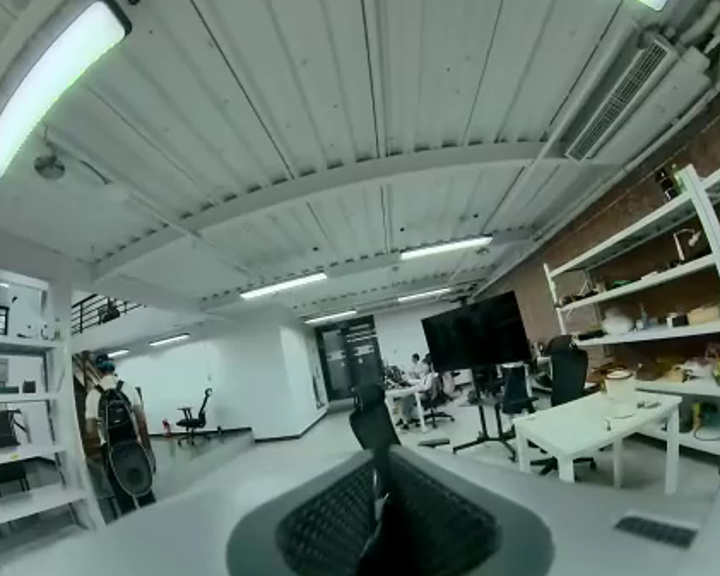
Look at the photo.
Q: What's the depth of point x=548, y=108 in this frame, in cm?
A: 165 cm
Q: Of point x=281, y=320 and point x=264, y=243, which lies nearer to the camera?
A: Point x=264, y=243
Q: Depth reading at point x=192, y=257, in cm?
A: 306 cm
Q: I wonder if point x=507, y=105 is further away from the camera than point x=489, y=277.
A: No
